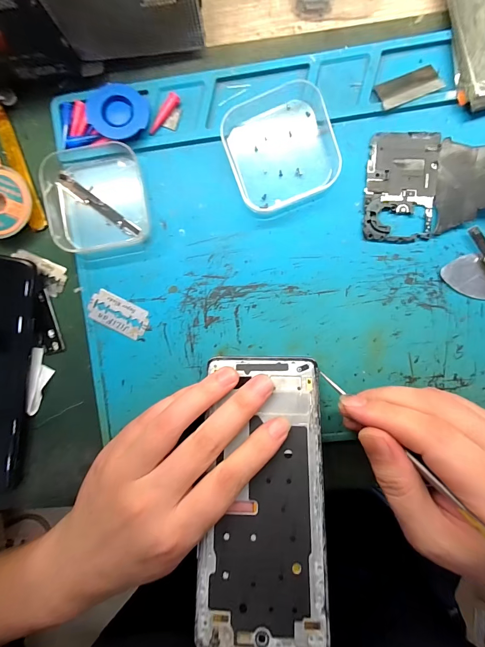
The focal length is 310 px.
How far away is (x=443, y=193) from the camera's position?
0.640 ft

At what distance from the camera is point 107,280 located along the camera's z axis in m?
0.21

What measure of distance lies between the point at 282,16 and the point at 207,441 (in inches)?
10.63

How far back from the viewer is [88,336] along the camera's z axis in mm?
216

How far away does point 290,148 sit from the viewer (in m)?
0.20

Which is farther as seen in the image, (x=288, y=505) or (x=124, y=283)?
(x=124, y=283)

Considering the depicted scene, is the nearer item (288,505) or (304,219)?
(288,505)

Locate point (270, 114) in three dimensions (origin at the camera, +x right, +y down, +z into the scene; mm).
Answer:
(18, -131, 195)

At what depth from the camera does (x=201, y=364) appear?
0.21 meters

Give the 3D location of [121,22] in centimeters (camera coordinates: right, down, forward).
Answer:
(-6.8, -16.9, 17.5)

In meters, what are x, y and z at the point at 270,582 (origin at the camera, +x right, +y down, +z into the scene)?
(0.016, 0.145, 0.174)

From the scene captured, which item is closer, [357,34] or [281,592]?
[281,592]

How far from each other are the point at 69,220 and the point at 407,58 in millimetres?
238

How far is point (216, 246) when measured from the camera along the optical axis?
0.21 m

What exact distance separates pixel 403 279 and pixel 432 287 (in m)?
0.02

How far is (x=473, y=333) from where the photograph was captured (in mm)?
202

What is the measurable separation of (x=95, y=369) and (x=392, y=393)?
0.627ft

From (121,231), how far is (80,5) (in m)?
0.12

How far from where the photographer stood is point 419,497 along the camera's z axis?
156 millimetres

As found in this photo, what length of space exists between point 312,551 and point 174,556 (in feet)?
0.25

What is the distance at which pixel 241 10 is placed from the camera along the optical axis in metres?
0.20
